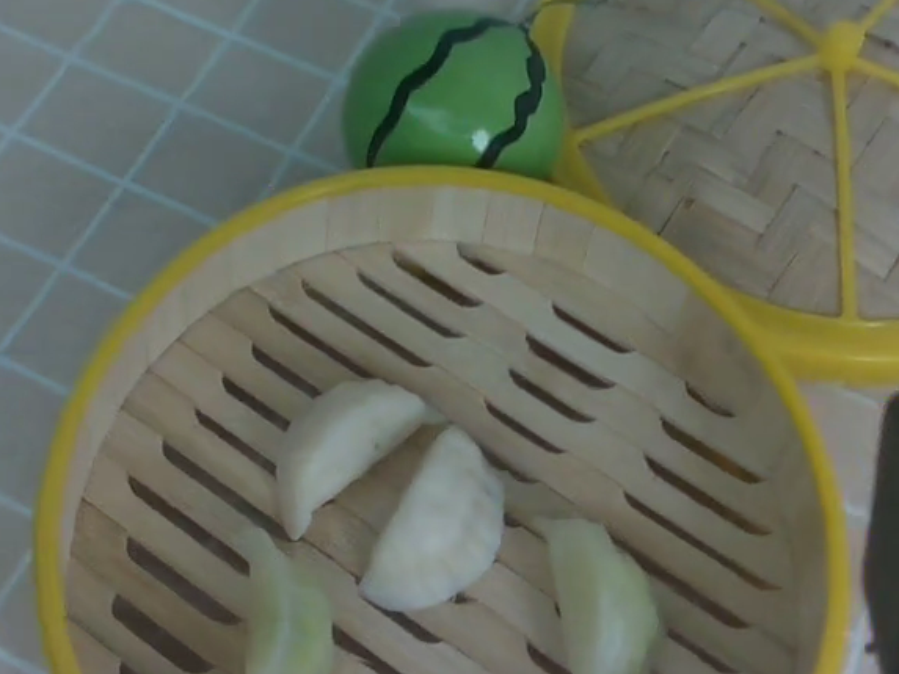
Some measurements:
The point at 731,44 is 3.2 centimetres above the table.
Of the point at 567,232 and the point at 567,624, the point at 567,624 is lower.
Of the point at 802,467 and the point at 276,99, the point at 802,467 is higher.
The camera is 44.7 centimetres above the table.
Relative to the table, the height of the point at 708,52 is 3.1 centimetres.
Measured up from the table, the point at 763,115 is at 3.2 centimetres.
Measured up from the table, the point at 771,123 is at 3.1 centimetres.
